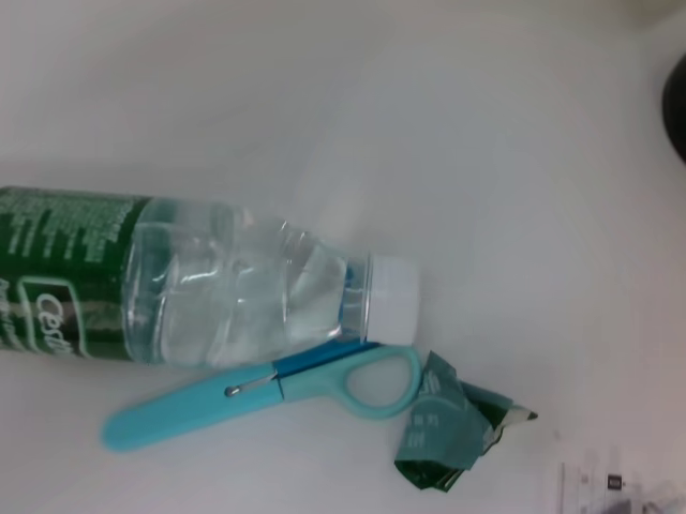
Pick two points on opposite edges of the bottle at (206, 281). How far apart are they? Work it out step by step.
True size: about 5.7 cm
Endpoints: (200, 366), (212, 203)
Size in pixels = sqrt((212 - 200)^2 + (366 - 203)^2) = 163 px
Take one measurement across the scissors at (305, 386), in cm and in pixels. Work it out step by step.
True size: about 11.5 cm
Endpoints: (121, 410), (421, 372)
Size in pixels = sqrt((421 - 121)^2 + (410 - 372)^2) = 302 px
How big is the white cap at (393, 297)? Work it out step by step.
True size: about 3.0 cm
Endpoints: (391, 343), (396, 258)
Size in pixels = sqrt((396 - 391)^2 + (343 - 258)^2) = 85 px
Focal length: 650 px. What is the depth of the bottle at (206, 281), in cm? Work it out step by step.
Depth = focal length * true size / size in pixels = 650 * 5.7 / 163 = 22.7 cm
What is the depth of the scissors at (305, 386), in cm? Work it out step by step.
Depth = focal length * true size / size in pixels = 650 * 11.5 / 302 = 24.8 cm
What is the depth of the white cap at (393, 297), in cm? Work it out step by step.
Depth = focal length * true size / size in pixels = 650 * 3.0 / 85 = 22.9 cm
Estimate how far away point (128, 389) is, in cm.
25.3
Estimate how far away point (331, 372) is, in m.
0.25
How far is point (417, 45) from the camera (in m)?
0.30
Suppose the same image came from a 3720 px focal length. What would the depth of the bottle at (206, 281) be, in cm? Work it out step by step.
Depth = focal length * true size / size in pixels = 3720 * 5.7 / 163 = 130.1 cm
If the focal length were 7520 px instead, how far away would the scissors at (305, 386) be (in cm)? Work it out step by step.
Depth = focal length * true size / size in pixels = 7520 * 11.5 / 302 = 286.4 cm
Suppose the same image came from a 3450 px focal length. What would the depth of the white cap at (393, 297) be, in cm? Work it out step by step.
Depth = focal length * true size / size in pixels = 3450 * 3.0 / 85 = 121.8 cm
